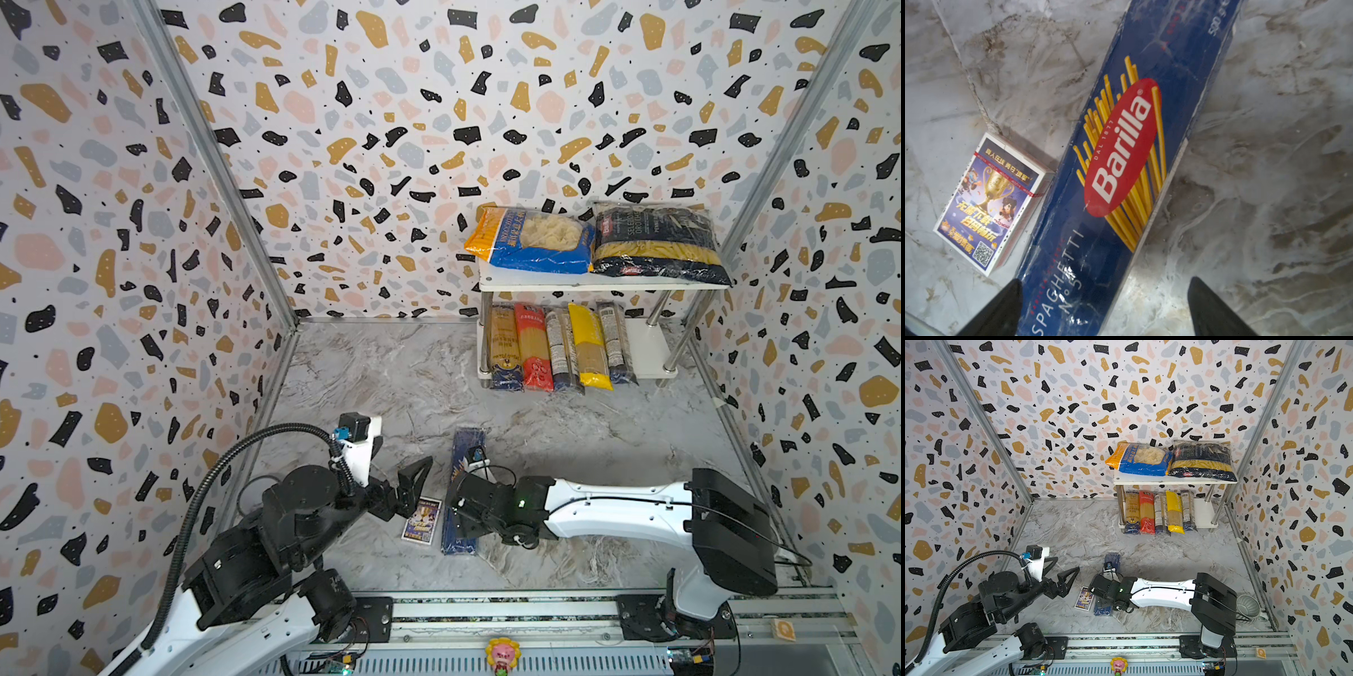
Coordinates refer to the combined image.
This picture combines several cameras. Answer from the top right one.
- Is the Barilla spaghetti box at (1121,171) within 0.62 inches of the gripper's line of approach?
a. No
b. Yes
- a
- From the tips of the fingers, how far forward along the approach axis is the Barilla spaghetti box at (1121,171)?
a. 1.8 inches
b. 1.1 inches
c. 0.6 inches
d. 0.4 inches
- a
